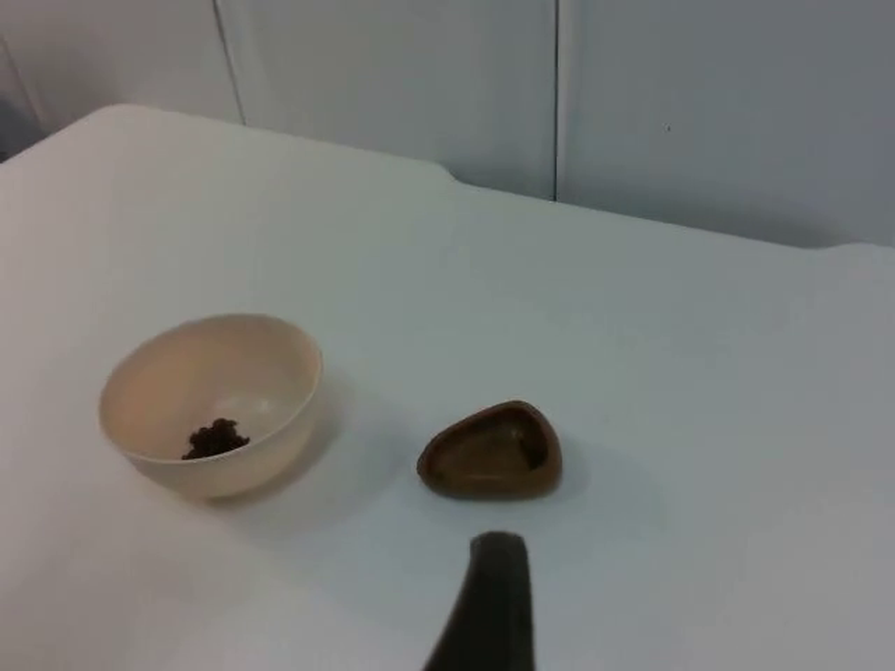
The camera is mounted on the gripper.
Confirm or deny: the bowl seen at (246, 369) is wider than 10 inches. Return a boolean.

False

Quick one: depth of the bowl seen at (246, 369)? Write numbers in words.

Twenty-five inches.

